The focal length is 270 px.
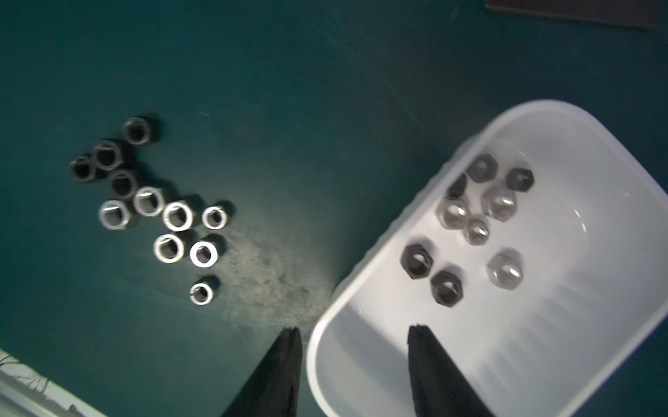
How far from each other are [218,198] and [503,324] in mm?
270

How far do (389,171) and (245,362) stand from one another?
20.2 centimetres

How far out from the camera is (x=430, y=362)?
76 mm

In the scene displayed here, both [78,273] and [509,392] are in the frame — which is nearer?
[509,392]

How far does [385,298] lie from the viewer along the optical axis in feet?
0.766

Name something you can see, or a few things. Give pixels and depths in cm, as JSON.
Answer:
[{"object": "storage box", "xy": [565, 361], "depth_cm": 19.5}]

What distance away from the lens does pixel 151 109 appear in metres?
0.227

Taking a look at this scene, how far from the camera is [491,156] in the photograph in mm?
217

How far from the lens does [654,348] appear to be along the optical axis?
232 millimetres

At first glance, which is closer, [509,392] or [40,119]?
[509,392]

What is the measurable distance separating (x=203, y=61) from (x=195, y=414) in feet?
0.946

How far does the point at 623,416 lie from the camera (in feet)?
0.782

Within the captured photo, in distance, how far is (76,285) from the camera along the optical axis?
243 mm

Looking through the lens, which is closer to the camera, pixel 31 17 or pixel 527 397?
pixel 527 397

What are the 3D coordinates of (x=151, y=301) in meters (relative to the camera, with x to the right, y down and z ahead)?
(-0.159, 0.075, 0.242)

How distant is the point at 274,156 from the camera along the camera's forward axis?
0.227 metres

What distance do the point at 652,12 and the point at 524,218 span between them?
191 mm

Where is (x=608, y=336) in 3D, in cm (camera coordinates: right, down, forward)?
(19.9, 8.6, 18.5)
